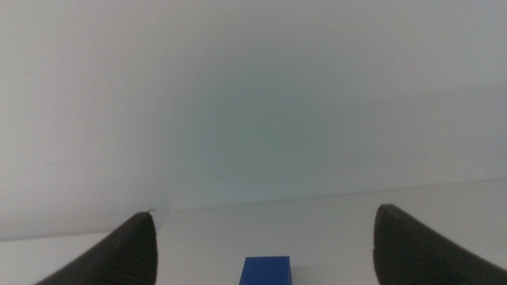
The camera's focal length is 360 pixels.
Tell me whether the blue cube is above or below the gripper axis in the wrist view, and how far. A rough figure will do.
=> down 193 mm
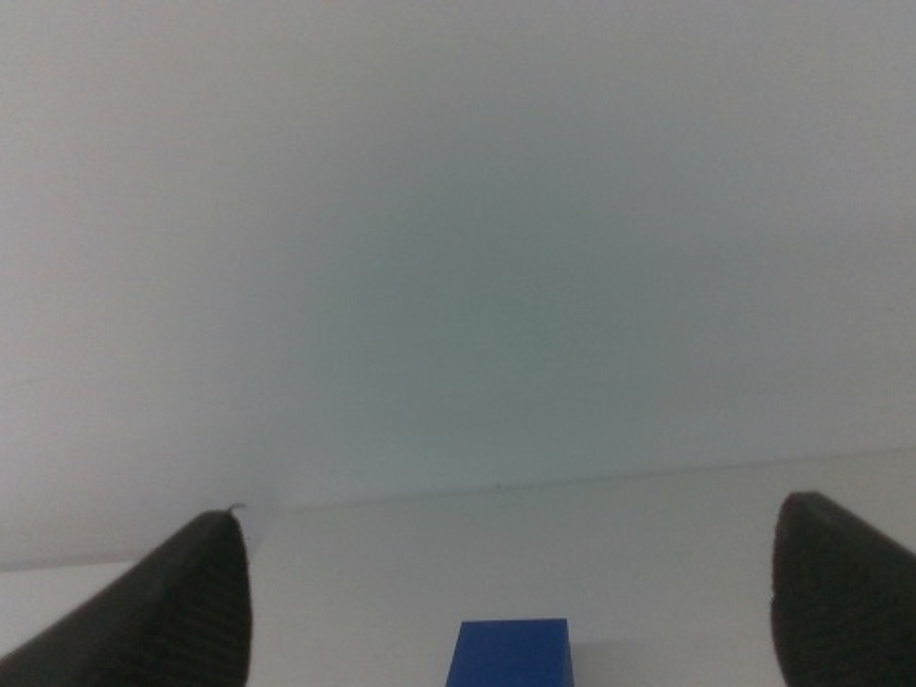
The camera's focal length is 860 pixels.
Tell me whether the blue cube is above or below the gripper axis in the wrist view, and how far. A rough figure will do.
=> down 193 mm
